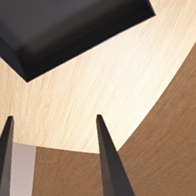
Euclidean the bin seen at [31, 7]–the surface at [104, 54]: 18 centimeters
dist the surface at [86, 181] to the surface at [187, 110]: 153 centimeters
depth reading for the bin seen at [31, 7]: 37 centimeters
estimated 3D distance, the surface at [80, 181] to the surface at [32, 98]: 230 centimeters
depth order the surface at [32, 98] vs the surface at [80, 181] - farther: The surface at [80, 181]
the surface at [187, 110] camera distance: 176 centimeters
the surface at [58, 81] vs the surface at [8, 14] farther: The surface at [58, 81]
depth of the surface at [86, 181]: 262 centimeters
